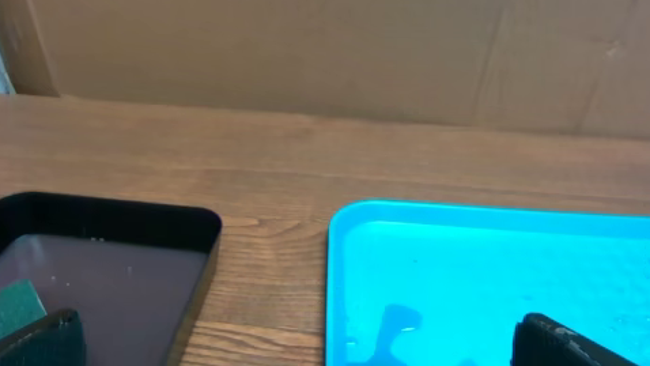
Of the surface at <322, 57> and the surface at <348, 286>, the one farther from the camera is the surface at <322, 57>.
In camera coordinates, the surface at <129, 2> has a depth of fifty-nine centimetres.
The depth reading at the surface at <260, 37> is fifty-eight centimetres.
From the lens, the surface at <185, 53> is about sixty-one centimetres away.
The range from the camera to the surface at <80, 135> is fifty-three centimetres.
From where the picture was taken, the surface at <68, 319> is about nine centimetres away.
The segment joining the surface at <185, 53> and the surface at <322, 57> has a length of twenty centimetres.
